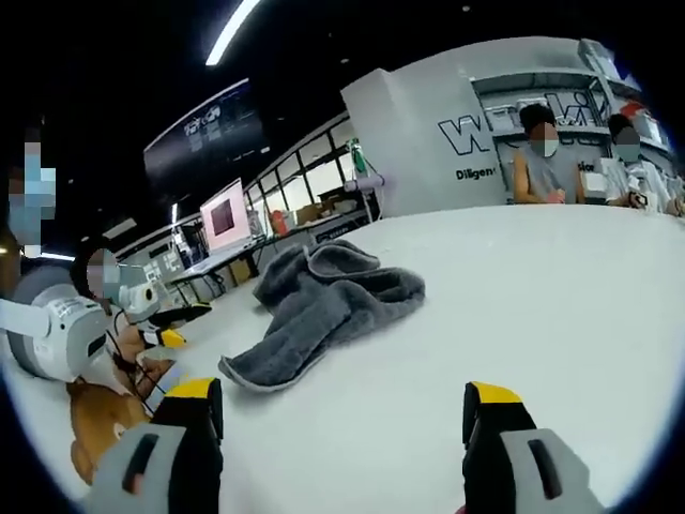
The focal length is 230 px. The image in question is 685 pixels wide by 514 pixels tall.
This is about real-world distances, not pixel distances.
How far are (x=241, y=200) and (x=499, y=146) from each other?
231.7 centimetres

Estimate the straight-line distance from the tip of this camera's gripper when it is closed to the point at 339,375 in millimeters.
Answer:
119

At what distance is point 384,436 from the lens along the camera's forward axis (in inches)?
5.66

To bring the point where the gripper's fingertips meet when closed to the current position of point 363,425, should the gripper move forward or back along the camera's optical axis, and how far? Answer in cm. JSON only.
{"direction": "forward", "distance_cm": 3.2}

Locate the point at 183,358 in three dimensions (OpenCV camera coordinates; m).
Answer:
(-0.331, 0.172, 0.356)

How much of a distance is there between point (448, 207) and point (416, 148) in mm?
785

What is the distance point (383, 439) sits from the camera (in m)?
0.141

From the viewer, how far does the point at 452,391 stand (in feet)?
0.531

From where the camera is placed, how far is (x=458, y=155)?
197.1 cm

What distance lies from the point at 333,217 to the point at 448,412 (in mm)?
2474

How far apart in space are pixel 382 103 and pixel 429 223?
92.78 inches

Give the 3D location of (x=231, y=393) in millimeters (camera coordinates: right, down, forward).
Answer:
(-145, 154, 236)

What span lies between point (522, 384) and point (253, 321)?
1.536ft

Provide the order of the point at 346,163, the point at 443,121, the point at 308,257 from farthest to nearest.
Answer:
the point at 346,163 > the point at 443,121 > the point at 308,257

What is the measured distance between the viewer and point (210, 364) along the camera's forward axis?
31.5 cm

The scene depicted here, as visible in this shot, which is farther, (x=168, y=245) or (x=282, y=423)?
(x=168, y=245)

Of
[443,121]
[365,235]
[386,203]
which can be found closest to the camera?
[365,235]

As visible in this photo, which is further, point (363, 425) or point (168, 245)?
point (168, 245)

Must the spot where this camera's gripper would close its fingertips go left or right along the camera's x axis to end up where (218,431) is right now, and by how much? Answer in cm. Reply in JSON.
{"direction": "left", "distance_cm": 6.6}

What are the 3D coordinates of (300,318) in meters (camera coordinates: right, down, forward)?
(-0.059, 0.059, 0.297)

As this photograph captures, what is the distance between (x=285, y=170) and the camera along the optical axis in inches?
178.97

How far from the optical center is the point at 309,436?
160mm

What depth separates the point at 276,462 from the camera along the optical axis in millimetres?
135

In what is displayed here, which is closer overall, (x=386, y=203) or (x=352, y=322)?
(x=352, y=322)

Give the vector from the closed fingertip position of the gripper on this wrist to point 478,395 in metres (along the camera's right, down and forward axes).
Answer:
(0.049, -0.002, -0.051)

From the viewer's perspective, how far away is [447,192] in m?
2.230

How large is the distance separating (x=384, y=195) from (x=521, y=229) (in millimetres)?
2443
